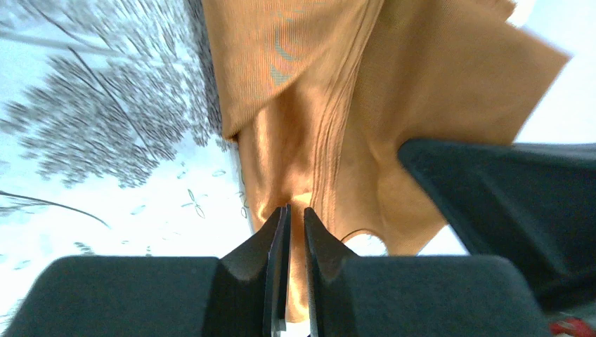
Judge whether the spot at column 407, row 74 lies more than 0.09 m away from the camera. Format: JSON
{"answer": true}
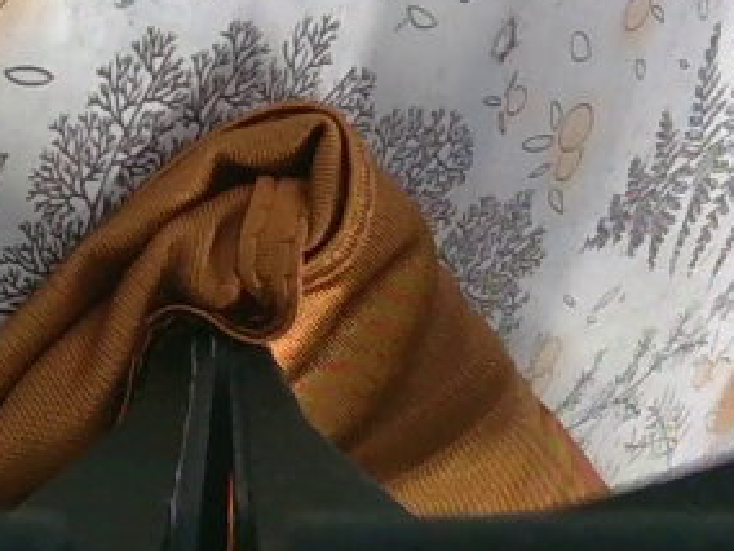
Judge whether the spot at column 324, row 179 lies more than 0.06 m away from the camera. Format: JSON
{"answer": true}
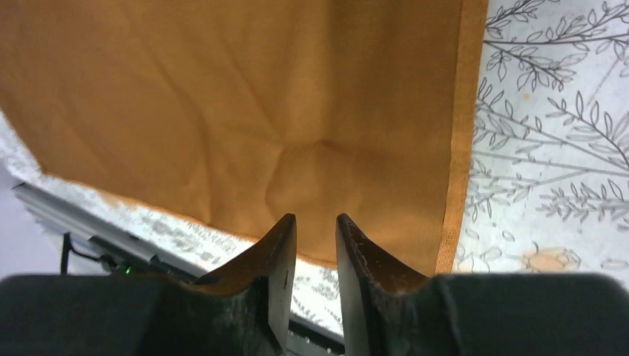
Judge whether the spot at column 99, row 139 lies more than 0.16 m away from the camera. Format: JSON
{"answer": true}
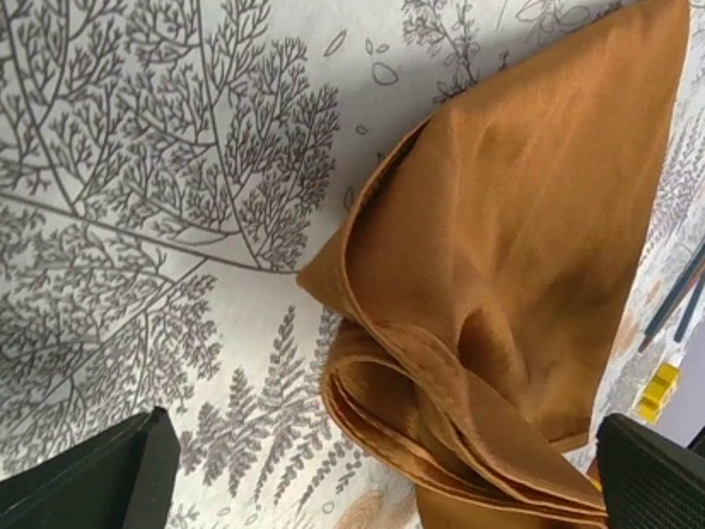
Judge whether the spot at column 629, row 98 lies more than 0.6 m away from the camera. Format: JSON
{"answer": false}
